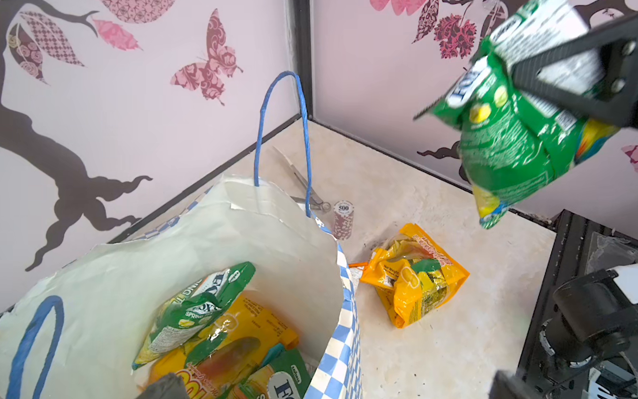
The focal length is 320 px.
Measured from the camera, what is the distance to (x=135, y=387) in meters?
0.404

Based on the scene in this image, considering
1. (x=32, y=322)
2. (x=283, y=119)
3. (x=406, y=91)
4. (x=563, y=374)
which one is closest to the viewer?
(x=32, y=322)

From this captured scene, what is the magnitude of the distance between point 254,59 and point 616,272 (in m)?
0.816

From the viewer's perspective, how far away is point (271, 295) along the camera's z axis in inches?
18.76

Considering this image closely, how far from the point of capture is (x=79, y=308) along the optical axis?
1.020 feet

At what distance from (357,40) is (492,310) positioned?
2.111 feet

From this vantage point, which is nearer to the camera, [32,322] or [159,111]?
[32,322]

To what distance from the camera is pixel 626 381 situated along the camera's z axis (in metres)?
0.442

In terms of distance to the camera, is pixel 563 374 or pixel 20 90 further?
pixel 20 90

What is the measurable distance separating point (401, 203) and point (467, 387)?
1.199 feet

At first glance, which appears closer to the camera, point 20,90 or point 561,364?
point 561,364

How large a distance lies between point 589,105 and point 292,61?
2.689 feet

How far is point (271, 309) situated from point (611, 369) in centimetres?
52.6

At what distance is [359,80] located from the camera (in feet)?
2.789

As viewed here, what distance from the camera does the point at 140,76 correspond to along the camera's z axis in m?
0.616

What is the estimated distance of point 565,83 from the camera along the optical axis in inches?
8.86

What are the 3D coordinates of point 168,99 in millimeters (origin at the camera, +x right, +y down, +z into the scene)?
(-310, -193, 678)

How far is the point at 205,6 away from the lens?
2.186ft

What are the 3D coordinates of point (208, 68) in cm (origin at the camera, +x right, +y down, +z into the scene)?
(-24.4, -27.1, 72.5)

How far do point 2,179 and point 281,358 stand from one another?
0.501 meters

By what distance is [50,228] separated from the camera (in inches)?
22.94

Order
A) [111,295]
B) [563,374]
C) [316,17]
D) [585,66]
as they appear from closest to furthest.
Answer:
[585,66] < [111,295] < [563,374] < [316,17]

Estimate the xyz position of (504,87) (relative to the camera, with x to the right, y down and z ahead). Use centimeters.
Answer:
(13.3, -7.5, 22.3)
